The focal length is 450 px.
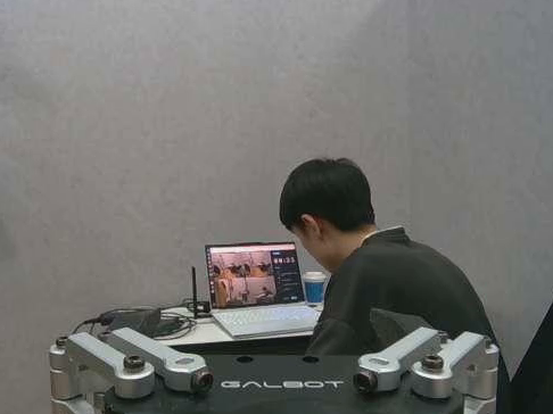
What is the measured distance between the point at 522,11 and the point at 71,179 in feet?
5.40

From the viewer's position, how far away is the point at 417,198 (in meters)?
1.99

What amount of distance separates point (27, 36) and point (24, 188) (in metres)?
0.57

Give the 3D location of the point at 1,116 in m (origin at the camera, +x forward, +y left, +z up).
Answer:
(1.590, 1.023, 0.338)

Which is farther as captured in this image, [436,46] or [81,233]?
[436,46]

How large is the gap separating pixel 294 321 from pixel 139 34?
1246 millimetres

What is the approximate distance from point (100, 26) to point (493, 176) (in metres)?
1.55

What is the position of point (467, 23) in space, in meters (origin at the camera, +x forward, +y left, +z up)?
(1.694, -0.699, 0.677)

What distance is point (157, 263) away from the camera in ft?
5.70

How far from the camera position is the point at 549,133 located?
1.37 metres

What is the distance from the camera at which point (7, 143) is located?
159.3 cm

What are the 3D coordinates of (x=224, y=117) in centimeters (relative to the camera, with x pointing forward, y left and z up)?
(182.4, 21.3, 36.6)

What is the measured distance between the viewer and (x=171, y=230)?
5.759 ft

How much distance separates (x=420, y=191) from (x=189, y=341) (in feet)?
3.95

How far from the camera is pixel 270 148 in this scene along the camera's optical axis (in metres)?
1.88

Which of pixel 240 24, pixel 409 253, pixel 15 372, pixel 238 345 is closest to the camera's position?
pixel 409 253

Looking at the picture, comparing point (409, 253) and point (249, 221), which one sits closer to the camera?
point (409, 253)

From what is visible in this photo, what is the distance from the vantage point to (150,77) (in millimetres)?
1744

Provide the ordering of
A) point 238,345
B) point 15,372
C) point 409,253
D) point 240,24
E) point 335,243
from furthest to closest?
point 240,24 → point 15,372 → point 238,345 → point 335,243 → point 409,253

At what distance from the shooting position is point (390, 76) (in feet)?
6.67

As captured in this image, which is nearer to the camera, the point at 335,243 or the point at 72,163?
the point at 335,243

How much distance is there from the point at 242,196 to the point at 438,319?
1.14m

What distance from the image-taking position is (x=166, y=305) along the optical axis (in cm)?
173.8
